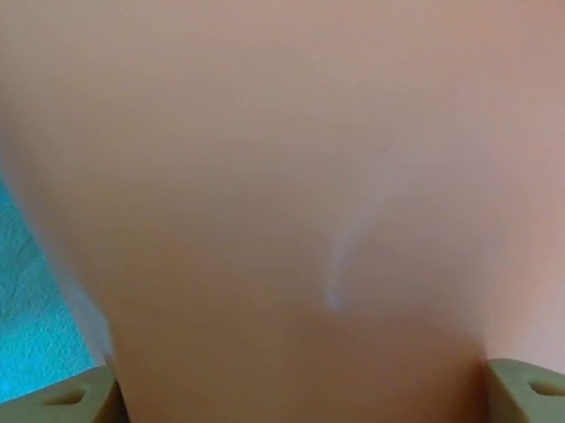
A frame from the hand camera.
Give the depth of the spot at pixel [239, 316] relative to the camera.
8.3 centimetres.

How much distance separates the camera from the spot at pixel [75, 403]?
8.2 centimetres.

Tell me how far into the scene the spot at pixel [124, 420] sits, measured from the camera.
8.8 centimetres.

